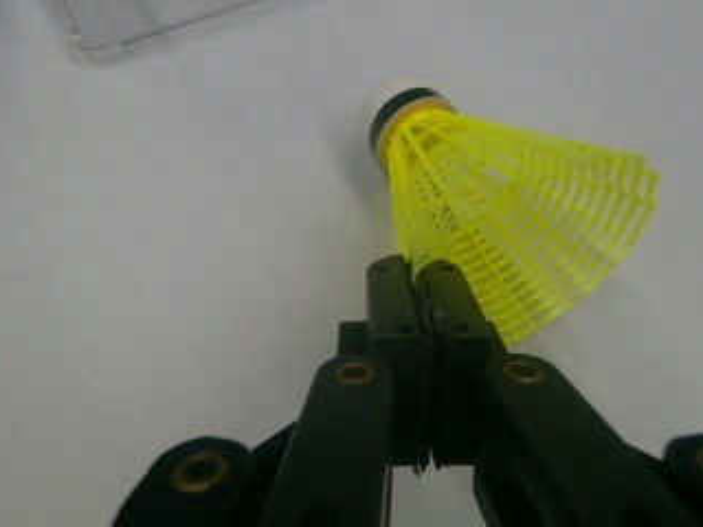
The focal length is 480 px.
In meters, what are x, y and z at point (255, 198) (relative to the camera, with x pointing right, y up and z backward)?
(-0.029, 0.020, -0.147)

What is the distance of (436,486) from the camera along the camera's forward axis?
0.12 m

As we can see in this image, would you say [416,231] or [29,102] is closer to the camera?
[416,231]

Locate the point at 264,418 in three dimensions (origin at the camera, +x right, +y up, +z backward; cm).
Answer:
(-2.2, -4.0, -12.4)

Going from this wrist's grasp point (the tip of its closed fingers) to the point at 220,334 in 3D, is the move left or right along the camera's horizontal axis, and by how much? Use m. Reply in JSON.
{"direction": "left", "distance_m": 0.049}

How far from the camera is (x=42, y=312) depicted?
130 millimetres

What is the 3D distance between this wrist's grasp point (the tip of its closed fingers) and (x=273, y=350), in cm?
4.3

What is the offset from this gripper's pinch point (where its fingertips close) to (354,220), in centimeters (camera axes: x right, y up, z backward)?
(-1.2, 2.0, -3.5)

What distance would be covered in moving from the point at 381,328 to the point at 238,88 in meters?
0.12

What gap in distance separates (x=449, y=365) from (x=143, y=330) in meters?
0.09

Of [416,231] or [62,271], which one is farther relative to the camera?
[62,271]

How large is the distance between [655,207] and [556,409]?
127mm

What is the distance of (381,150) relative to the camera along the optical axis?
0.12 meters

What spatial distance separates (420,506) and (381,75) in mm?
137

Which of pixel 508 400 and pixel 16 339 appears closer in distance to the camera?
pixel 508 400

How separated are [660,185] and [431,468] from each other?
0.405ft

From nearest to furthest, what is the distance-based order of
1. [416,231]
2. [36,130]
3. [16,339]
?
1. [416,231]
2. [16,339]
3. [36,130]

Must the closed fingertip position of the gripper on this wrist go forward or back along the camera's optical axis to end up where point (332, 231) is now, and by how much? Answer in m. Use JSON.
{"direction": "forward", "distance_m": 0.033}

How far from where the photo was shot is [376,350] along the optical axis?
0.07m

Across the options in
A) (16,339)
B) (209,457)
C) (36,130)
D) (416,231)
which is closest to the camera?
(209,457)

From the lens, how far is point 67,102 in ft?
0.51

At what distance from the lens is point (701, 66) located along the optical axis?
0.599 feet

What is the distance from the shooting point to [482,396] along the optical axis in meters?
0.07

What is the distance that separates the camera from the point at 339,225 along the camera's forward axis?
14.6 centimetres

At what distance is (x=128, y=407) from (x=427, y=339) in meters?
0.09

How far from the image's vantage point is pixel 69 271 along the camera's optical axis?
13.5 centimetres

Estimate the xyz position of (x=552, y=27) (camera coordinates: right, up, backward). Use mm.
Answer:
(80, 93, -185)
